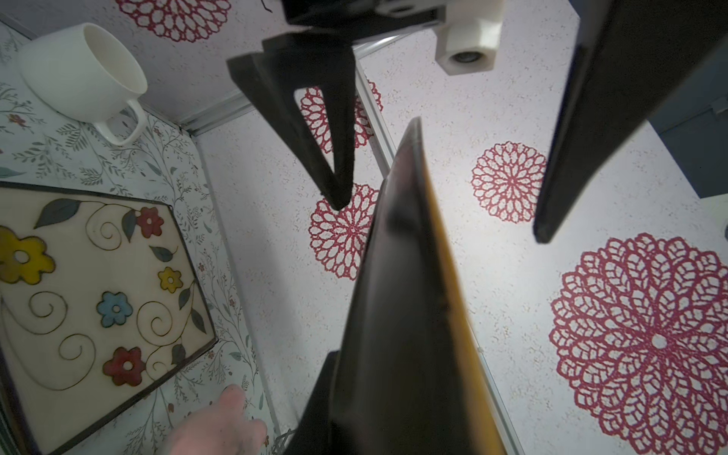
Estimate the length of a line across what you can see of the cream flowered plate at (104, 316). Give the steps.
True size: about 21.4 cm
Edge pixels: (108, 195), (108, 421)
Size in pixels = 421 - 195 = 226 px
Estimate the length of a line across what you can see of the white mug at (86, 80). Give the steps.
True size: about 11.7 cm
Edge pixels: (66, 115), (114, 37)
Size in pixels = sqrt((114 - 66)^2 + (115 - 37)^2) = 92 px
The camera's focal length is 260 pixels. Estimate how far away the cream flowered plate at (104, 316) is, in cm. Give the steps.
Depth = focal length * true size / size in pixels = 260 * 21.4 / 226 = 24.6 cm
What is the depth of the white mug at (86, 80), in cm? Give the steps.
Depth = focal length * true size / size in pixels = 260 * 11.7 / 92 = 33.1 cm
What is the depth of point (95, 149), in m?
0.35
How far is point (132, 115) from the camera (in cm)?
44.3
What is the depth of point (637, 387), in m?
0.47
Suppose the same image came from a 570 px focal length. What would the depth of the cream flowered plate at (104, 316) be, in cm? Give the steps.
Depth = focal length * true size / size in pixels = 570 * 21.4 / 226 = 54.0 cm
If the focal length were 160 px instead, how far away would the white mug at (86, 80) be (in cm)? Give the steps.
Depth = focal length * true size / size in pixels = 160 * 11.7 / 92 = 20.3 cm
